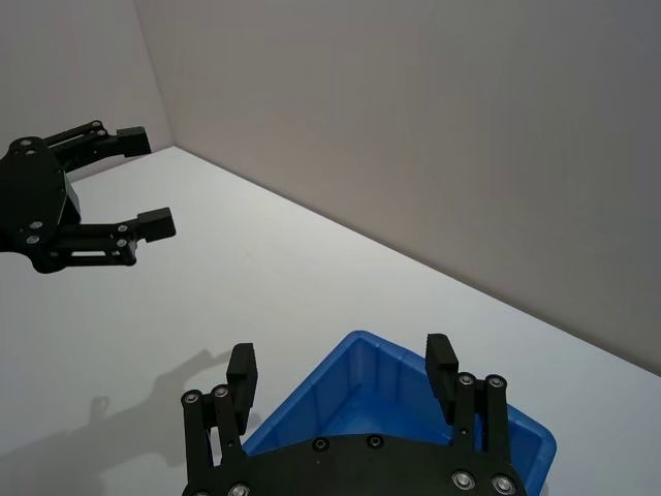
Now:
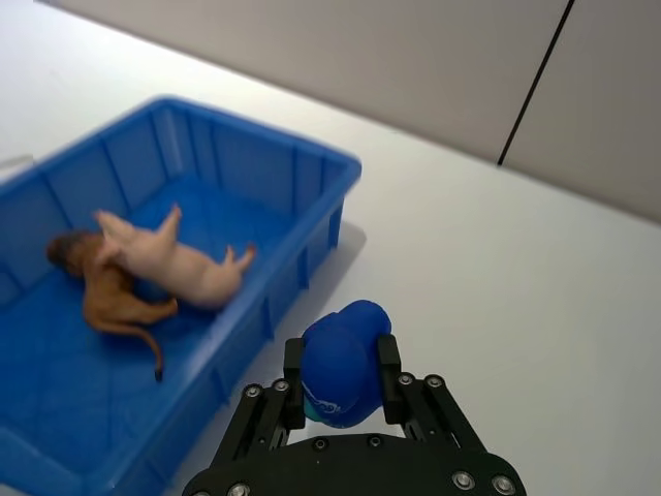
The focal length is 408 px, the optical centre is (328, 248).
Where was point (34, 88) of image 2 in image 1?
[233, 270]
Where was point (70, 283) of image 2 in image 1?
out of view
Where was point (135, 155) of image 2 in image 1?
[331, 384]
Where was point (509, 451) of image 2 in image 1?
out of view
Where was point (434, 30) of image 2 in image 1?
[614, 257]
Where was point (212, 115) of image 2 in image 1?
[401, 356]
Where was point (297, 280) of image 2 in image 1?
out of view
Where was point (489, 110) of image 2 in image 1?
out of view
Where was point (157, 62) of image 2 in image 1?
[326, 238]
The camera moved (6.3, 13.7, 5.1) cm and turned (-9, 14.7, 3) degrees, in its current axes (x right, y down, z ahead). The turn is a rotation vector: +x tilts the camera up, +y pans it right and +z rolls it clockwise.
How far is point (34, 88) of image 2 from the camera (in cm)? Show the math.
In image 1: (233, 270)
Lens distortion: small
With the camera's turn undone = (233, 270) rotated by (9, -14.7, -3) degrees = (112, 213)
Disparity in y = 213 − 88 = 125 px
Pixels from centre = 213 − 248 = -35 px
Depth = (focal length × move down − pixels from centre × move ahead) / disparity = (408 × 13.7 − (-35) × 5.1) / 125 = (5589.6 − (-178.5)) / 125 = 5768.1 / 125 = 46.1 cm
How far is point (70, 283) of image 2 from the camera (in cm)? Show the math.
In image 1: out of view, so can't triangulate
Estimated depth ≈ 27.0 cm
